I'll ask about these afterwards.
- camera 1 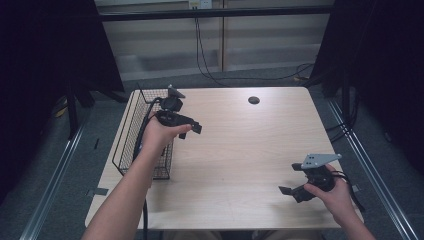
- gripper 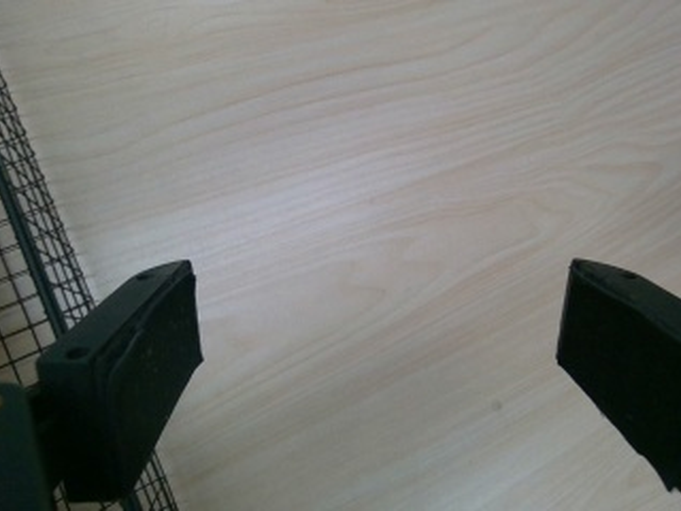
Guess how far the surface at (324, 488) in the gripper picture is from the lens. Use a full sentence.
The surface at (324, 488) in the gripper picture has a depth from the camera of 23.5 cm.

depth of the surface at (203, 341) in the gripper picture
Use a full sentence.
Looking through the camera, the surface at (203, 341) in the gripper picture is about 23.2 cm away.

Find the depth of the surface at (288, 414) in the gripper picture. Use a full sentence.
The camera's distance to the surface at (288, 414) in the gripper picture comes out to 23.7 cm.

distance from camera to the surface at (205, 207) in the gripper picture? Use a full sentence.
Along the camera's viewing axis, the surface at (205, 207) in the gripper picture is 24.5 cm out.

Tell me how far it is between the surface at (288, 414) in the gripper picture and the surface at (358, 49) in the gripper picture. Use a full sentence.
The actual distance between the surface at (288, 414) in the gripper picture and the surface at (358, 49) in the gripper picture is close to 22.0 cm.

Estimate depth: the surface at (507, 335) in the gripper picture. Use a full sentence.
Seen from the camera, the surface at (507, 335) in the gripper picture lies at a depth of 27.9 cm.

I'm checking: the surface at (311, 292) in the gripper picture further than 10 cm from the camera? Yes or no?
Yes.

